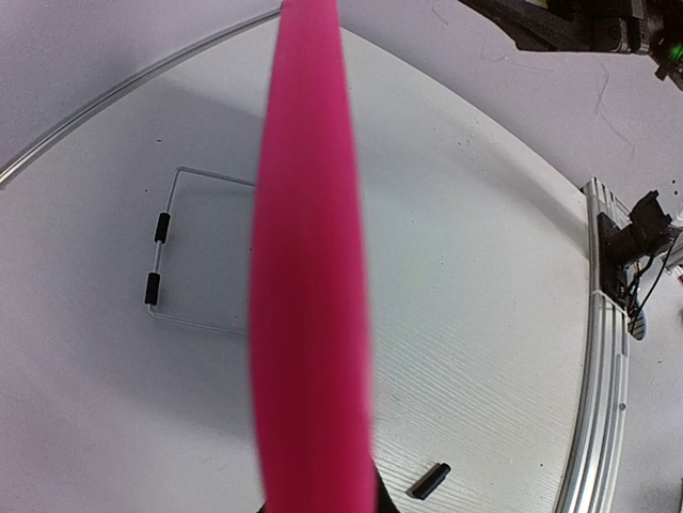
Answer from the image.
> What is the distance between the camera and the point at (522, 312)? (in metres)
About 0.404 m.
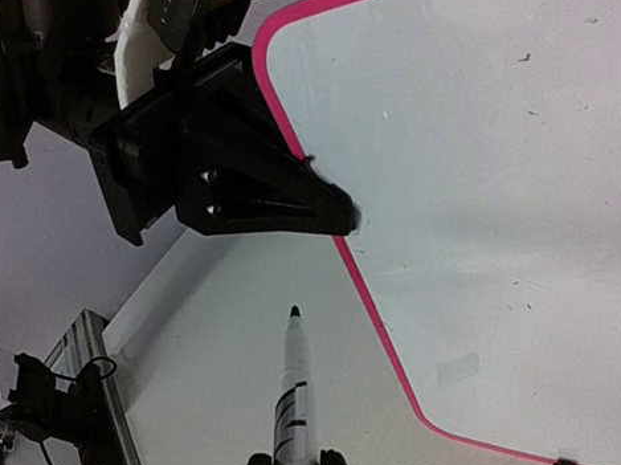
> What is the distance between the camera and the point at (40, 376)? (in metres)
About 0.450 m.
